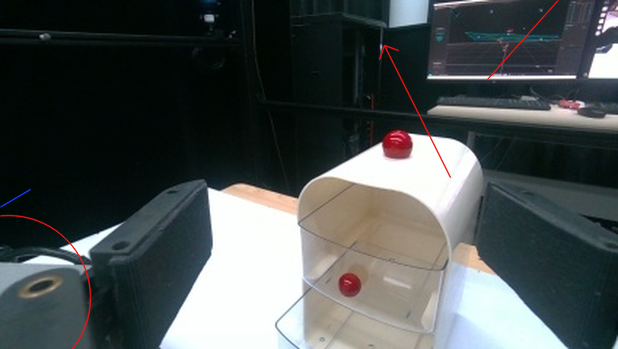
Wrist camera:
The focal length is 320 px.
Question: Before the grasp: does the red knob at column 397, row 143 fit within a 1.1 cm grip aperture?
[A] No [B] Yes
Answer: A

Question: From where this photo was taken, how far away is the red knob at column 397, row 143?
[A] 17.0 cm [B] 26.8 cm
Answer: B

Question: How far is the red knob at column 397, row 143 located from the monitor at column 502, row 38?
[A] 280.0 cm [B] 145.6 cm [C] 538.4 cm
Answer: B

